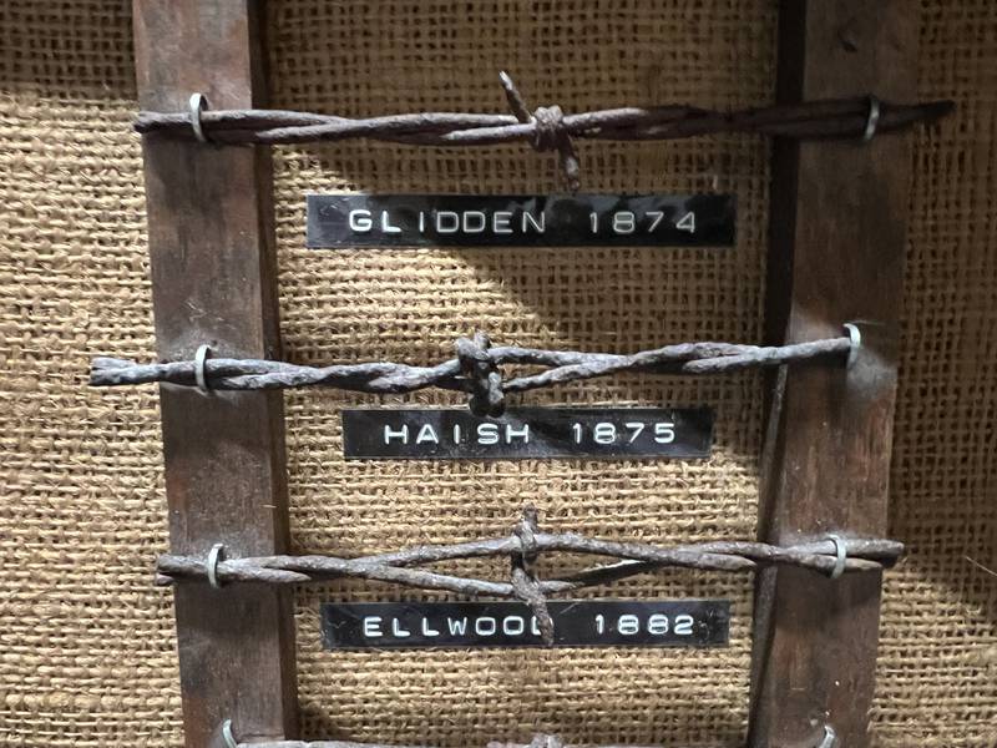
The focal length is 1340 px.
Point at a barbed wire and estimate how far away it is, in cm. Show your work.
Pixel: (540, 122)
Opposite edges: (135, 129), (951, 110)
Size in pixels = √((951 - 135)² + (129 - 110)²) = 816 px
Physical size ≈ 14.0 cm
Depth = focal length × physical size / size in pixels = 1340 × 14.0 / 816 = 23.0 cm
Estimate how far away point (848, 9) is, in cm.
23.1
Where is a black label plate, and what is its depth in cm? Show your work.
Pixel: (517, 221)
Opposite edges: (308, 221), (734, 213)
Size in pixels = √((734 - 308)² + (221 - 213)²) = 426 px
Physical size ≈ 7.7 cm
Depth = focal length × physical size / size in pixels = 1340 × 7.7 / 426 = 24.2 cm
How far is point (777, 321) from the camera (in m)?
0.243
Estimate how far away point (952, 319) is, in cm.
24.8
